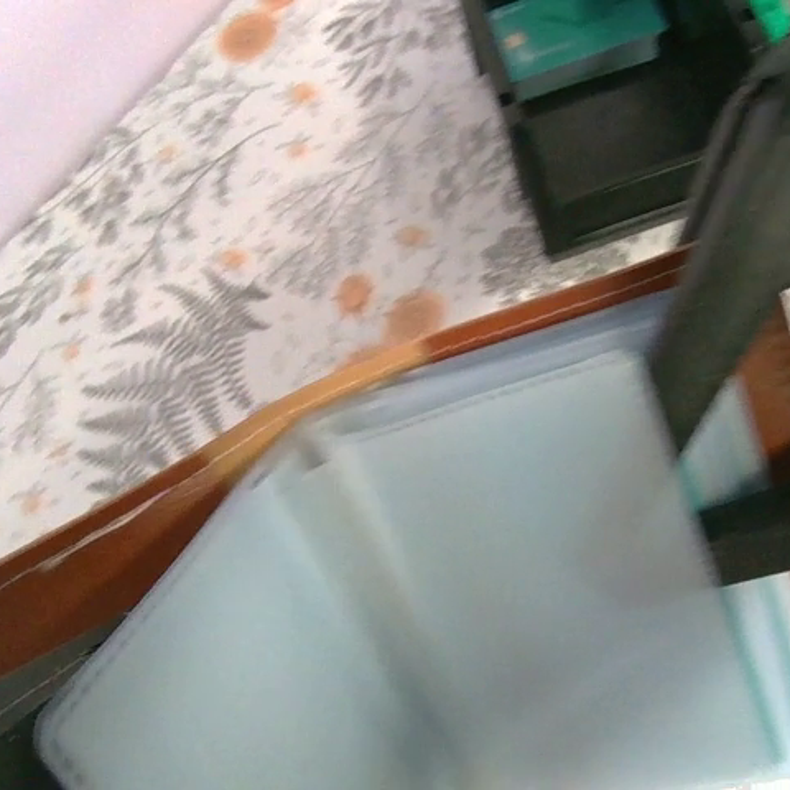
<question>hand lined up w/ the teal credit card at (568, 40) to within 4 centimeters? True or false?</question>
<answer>False</answer>
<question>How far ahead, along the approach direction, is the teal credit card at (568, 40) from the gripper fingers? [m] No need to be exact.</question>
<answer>0.37 meters</answer>
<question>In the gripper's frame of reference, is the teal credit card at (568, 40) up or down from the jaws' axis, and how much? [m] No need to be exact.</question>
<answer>Up by 0.08 meters</answer>
